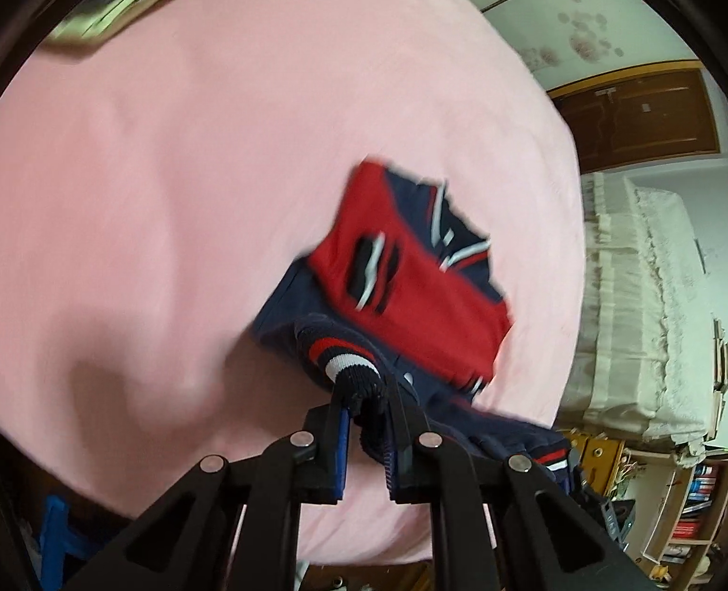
Q1. From the camera's point of view, is the point at <270, 136> or the point at <225, 452> farther away?
A1. the point at <270, 136>

Q2. How far do you reckon the point at <520, 263> is from the point at <270, 136>?
A2. 42.8 cm

Q3. Work out which of the point at <521, 95> and the point at <450, 452> is closer to the camera.
A3. the point at <450, 452>

Q4. What's the depth of the point at <520, 263> in this frame?
A4. 45.2 cm

Q5. What is the depth value of the point at <203, 160>?
A5. 18.9 cm

Q6. How far into the scene is the point at <505, 313>, counting from the camera?
A6. 40.7 cm

